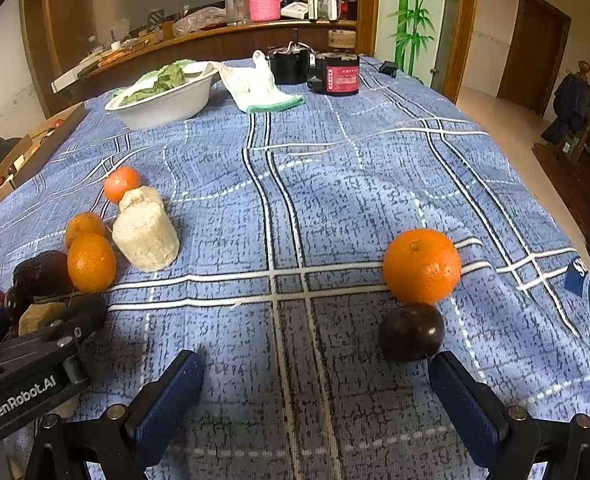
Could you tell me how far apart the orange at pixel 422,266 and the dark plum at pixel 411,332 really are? About 0.028 metres.
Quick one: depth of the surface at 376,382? Its depth is about 0.098 metres.
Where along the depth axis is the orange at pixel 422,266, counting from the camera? Around 0.104 metres.
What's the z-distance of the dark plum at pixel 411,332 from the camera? Around 0.093 metres.
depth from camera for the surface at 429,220 Close to 0.128 metres.
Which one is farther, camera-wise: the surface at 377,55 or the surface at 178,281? I think the surface at 377,55.
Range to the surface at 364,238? Roughly 0.148 metres from the viewpoint.
